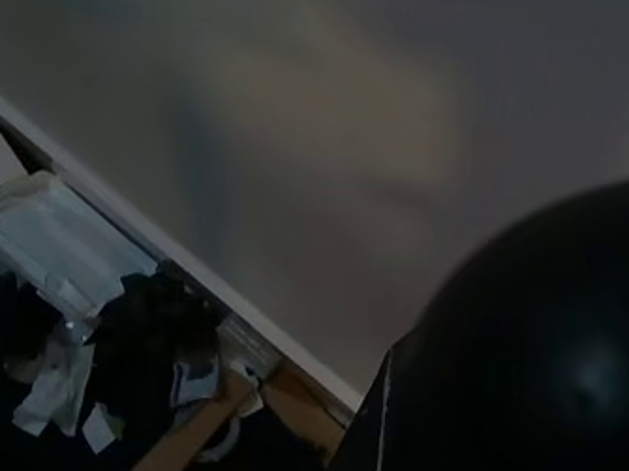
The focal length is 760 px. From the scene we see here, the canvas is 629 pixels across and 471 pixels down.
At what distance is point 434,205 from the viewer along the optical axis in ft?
0.989

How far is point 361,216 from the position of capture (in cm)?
35.9

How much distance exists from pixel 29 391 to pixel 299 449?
250mm

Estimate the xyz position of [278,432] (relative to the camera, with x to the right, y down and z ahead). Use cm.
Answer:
(-2.9, 17.3, 69.6)

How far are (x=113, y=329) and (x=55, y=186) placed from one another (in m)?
0.156

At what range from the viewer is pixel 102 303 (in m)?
0.733

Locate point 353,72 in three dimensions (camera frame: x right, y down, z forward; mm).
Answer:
(14, -59, 276)

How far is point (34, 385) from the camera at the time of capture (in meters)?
0.728

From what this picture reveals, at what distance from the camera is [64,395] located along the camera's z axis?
2.352 ft

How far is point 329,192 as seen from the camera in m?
0.367

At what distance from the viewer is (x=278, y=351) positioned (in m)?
0.667

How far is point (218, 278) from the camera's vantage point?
0.660m

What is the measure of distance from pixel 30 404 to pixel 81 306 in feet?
0.301

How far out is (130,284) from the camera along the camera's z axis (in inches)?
28.35

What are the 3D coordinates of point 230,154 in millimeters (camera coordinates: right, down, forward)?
(-45, -45, 430)
